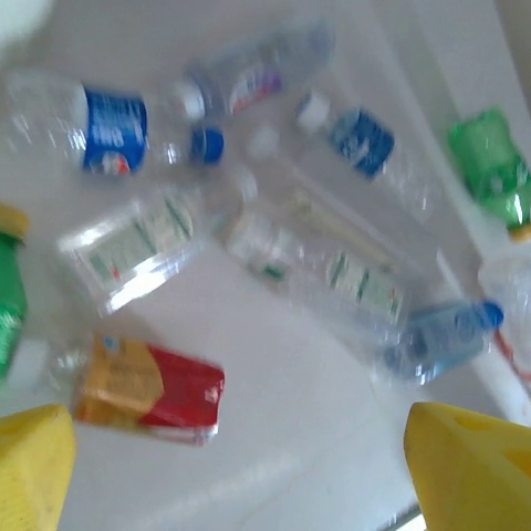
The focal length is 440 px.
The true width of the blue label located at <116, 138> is 1.5 in.
